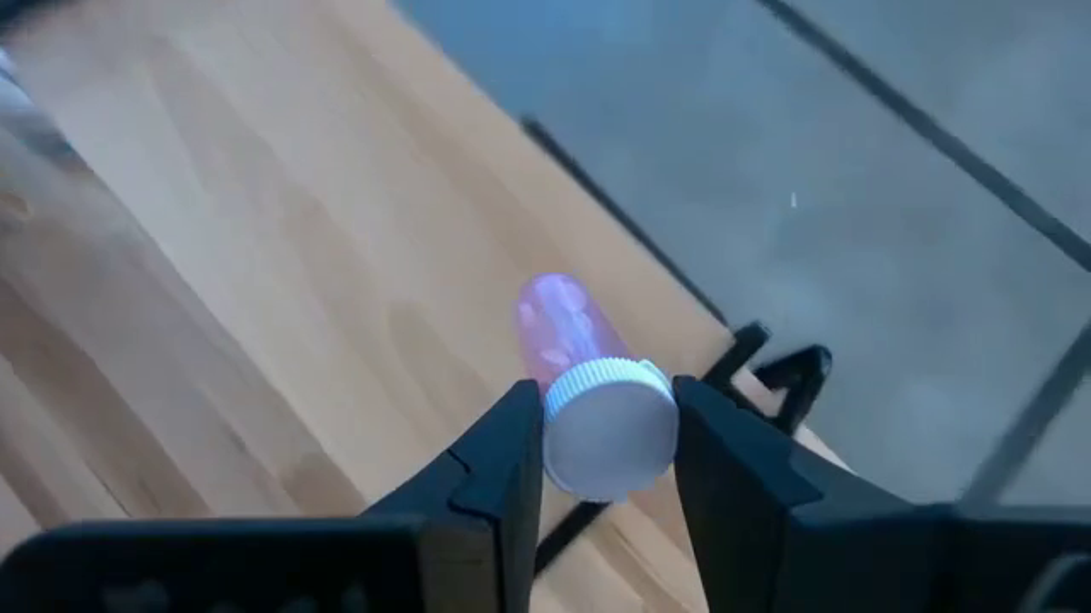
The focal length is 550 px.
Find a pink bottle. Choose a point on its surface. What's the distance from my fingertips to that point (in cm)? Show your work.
Where the fingertips would meet: pixel (611, 402), depth ≈ 10.9 cm
Pink bottle: pixel (607, 401), depth ≈ 9.4 cm
Forward = object depth − fingertip depth = 9.4 − 10.9 = -1.5 cm
Right of the fingertips ≈ -0.2 cm
Down from the fingertips ≈ -0.3 cm
Total distance = √(forward² + right² + down²) = √((-1.5)² + (-0.2)² + (-0.3)²) = 1.5 cm
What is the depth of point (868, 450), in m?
1.300
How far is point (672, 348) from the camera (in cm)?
29.8
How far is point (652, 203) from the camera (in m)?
1.414
